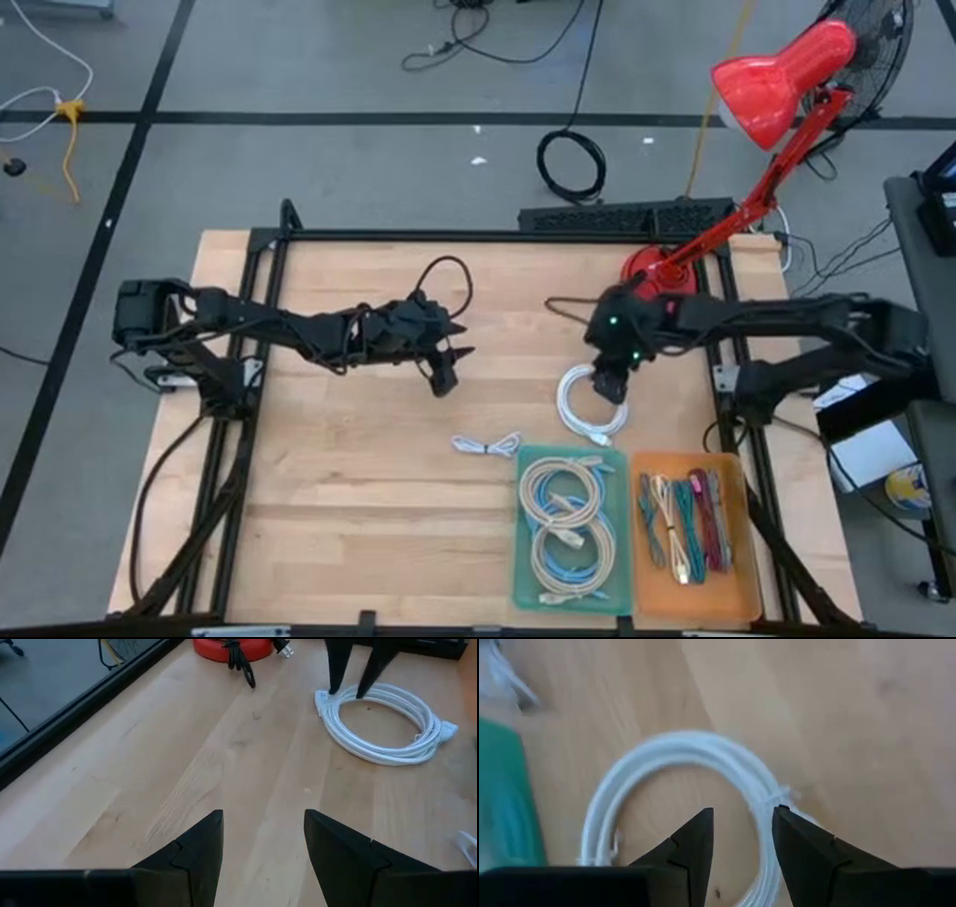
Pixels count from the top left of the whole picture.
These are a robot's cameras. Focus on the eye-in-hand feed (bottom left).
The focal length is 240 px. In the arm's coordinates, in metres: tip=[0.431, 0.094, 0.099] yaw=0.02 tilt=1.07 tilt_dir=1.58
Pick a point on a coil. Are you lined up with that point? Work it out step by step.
Coil: pixel (384, 723)
Where the gripper would land if lowered straight down: (252, 886)
Error right in the image ≈ 0.174 m
Error up in the image ≈ 0.193 m
Image right, in the arm's axes = (cos(yaw), sin(yaw)) = (cos(0.02), sin(0.02)) = (1.000, 0.020)
Image up, in the arm's axes = (-sin(yaw), cos(yaw)) = (-0.020, 1.000)
Move = error right * image right + error up * image up = 0.174 * (1.000, 0.020) + 0.193 * (-0.020, 1.000) = (0.170, 0.196) m
New position = tip + move = (0.431, 0.094) + (0.170, 0.196) = (0.601, 0.290) m
Length of the move = sqrt(0.170^2 + 0.196^2) = 0.259 m
Lined up (within 0.02 m)? 0.259 >= 0.02, so no
